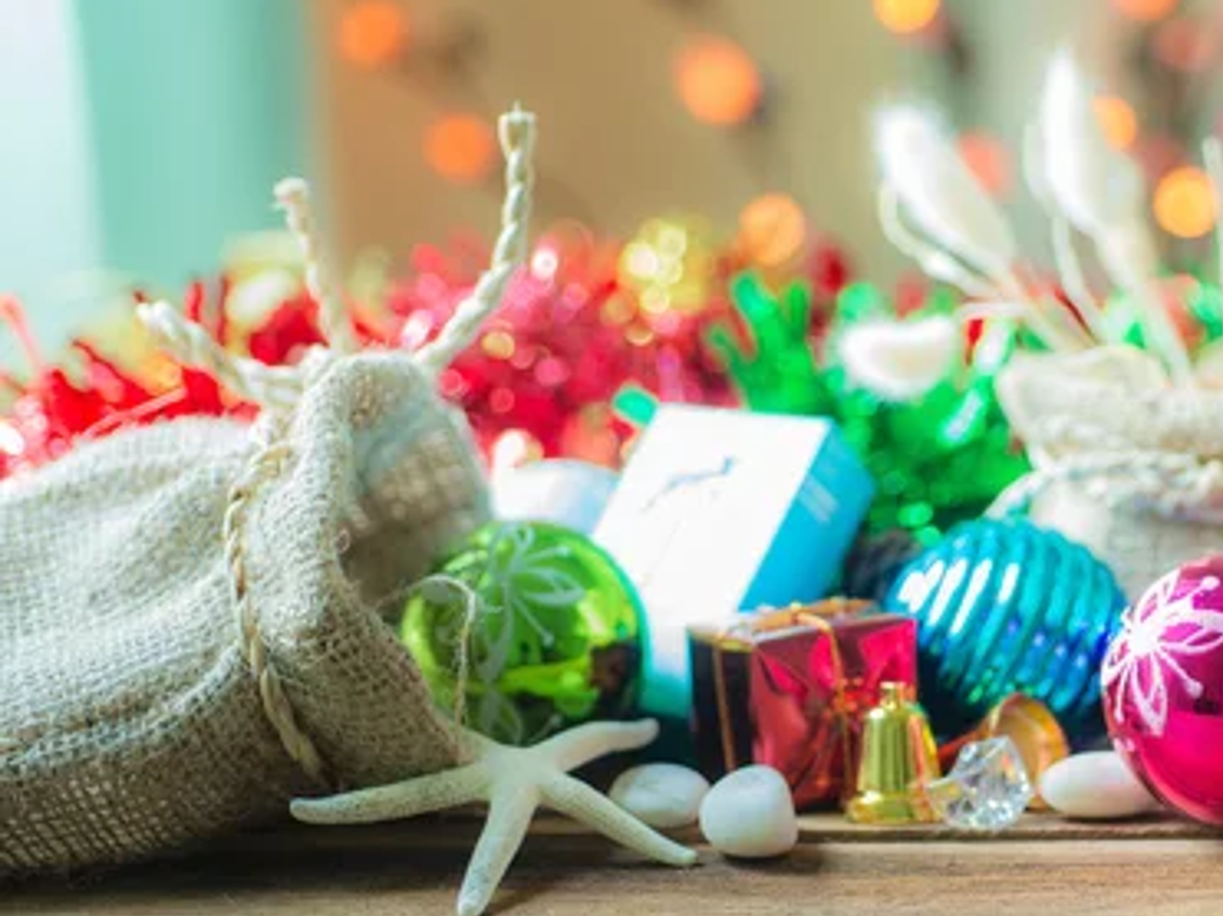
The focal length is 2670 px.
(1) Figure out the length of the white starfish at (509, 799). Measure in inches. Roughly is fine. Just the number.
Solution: 4
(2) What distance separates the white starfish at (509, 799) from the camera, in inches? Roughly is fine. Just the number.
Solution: 24
